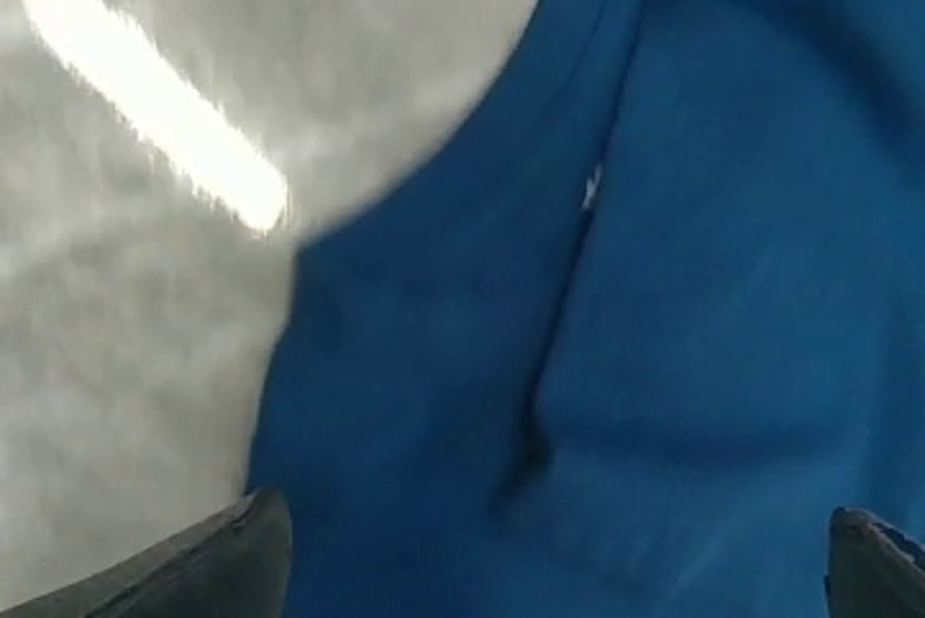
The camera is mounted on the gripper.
For a person standing where the camera is and facing the same way, which hand, right or left, is farther from the navy cloth at (790, 201)?
Left.
Which side of the frame, right or left, is free of the navy cloth at (790, 201)?
Left.
